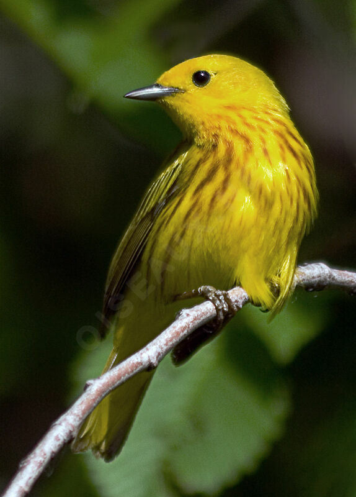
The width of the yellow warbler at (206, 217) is 38 mm.
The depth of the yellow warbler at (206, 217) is 253 mm.
